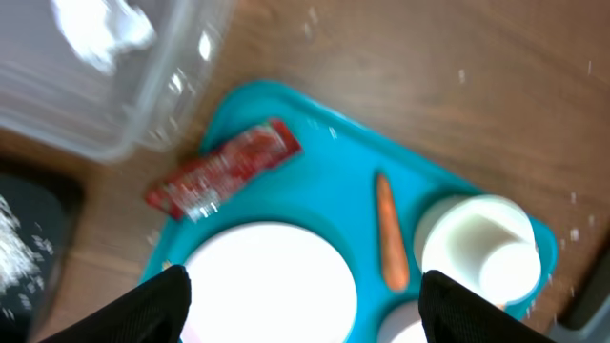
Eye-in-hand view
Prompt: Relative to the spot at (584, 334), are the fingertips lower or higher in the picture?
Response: Higher

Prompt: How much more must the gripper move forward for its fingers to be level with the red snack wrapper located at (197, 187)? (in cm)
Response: About 17.3 cm

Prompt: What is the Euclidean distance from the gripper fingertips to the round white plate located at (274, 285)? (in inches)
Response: About 9.9 in

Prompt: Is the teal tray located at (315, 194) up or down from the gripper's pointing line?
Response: Down

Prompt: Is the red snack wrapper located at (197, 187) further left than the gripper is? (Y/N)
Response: Y

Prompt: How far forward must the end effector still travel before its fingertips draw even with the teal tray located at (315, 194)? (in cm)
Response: About 20.5 cm

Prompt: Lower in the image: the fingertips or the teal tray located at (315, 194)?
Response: The fingertips

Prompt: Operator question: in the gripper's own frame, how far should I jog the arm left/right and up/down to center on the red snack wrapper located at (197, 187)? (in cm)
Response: 9.7 cm left / 6.2 cm down

